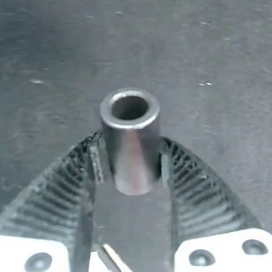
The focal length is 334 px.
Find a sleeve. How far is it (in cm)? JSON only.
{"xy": [130, 131], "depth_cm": 10.1}
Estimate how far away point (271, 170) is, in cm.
20.7
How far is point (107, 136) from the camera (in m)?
0.11
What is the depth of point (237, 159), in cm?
20.3
